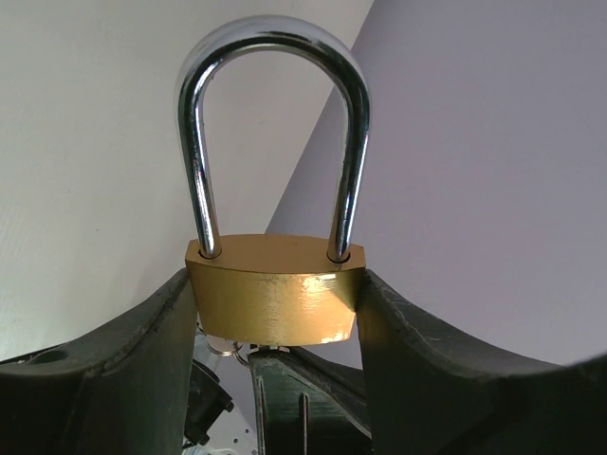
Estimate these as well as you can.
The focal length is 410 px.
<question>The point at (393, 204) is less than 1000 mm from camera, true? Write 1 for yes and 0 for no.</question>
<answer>1</answer>
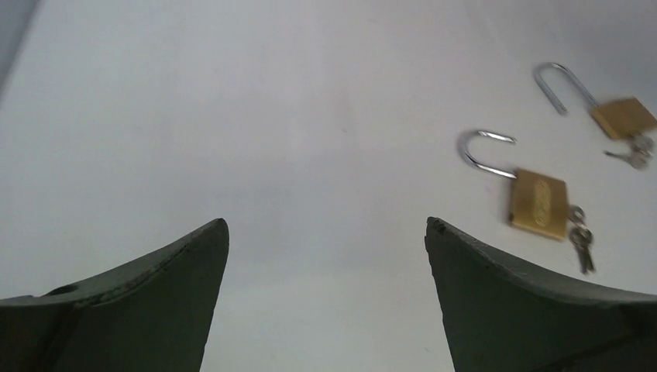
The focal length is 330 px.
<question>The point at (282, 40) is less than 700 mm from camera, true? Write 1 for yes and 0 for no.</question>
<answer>1</answer>
